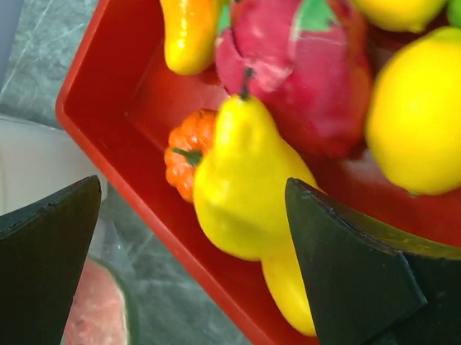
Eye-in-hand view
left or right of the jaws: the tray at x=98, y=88 left
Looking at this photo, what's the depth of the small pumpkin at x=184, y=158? 25.4cm
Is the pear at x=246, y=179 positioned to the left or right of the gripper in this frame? right
